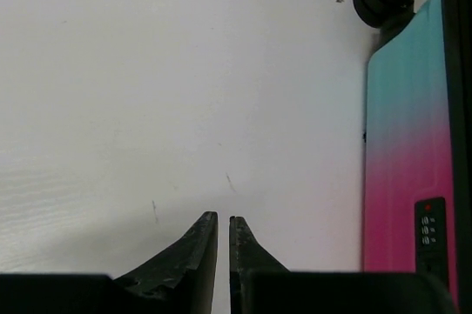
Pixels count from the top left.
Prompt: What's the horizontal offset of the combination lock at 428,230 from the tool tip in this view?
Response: Around 13.9 centimetres to the right.

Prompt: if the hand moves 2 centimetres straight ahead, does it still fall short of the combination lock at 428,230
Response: Yes.

